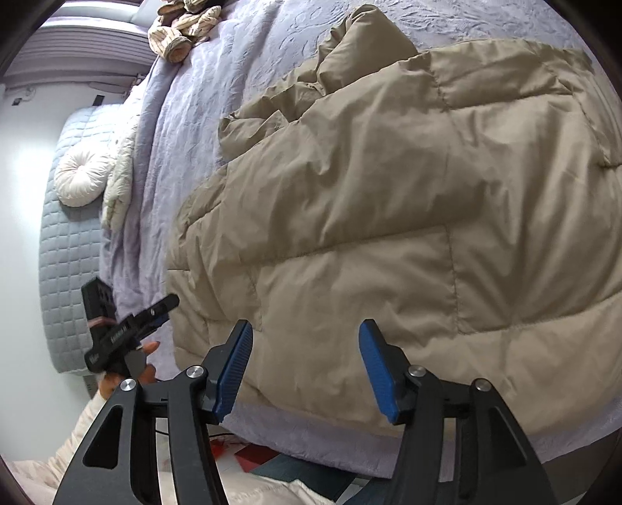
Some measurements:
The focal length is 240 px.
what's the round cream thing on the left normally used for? resting on or decorating a seat
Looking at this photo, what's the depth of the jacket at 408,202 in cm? 10.4
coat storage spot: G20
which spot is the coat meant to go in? spot G20
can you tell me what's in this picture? a puffy tan garment is spread out on a pale lavender quilted cover, with a black gripper with blue pads in front and a hand holding a black device at the left.
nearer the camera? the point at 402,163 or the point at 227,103 point at 402,163
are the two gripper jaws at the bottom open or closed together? they're open, with a wide gap between them.
